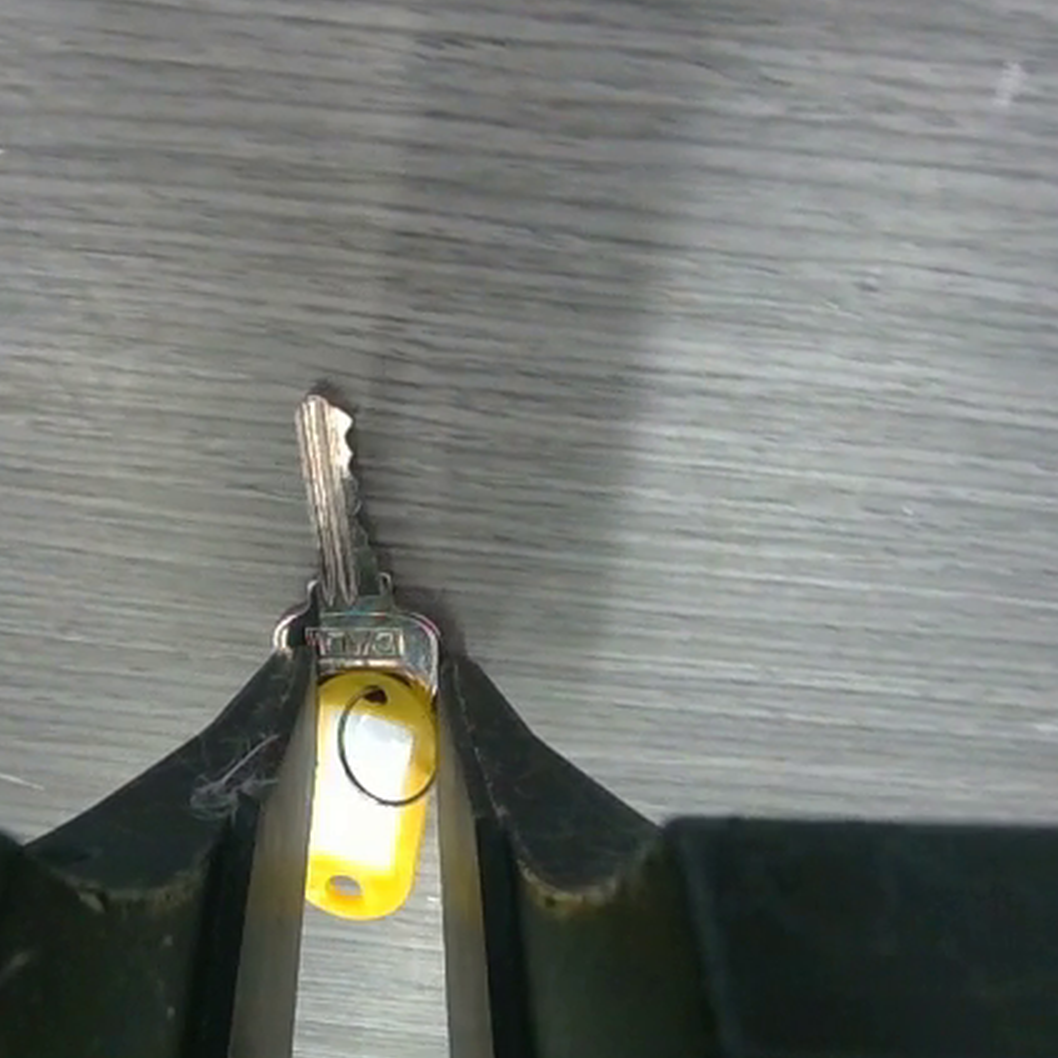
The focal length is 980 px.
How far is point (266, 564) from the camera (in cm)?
14.3
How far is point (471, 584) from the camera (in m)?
0.14
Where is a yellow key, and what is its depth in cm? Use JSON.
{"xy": [376, 719], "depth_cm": 14.2}
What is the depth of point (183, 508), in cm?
13.9
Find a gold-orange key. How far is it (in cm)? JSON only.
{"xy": [376, 649], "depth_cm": 14.0}
